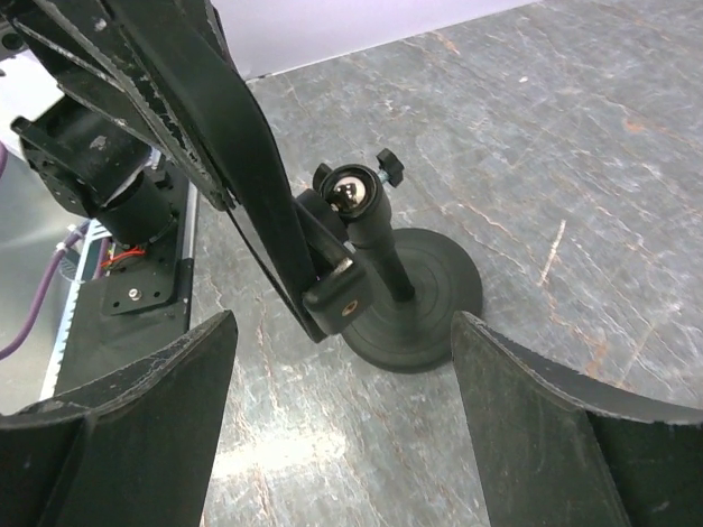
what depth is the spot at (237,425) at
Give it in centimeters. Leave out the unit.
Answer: 32.2
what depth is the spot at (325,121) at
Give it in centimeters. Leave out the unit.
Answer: 50.4
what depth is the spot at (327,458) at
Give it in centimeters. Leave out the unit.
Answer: 29.7
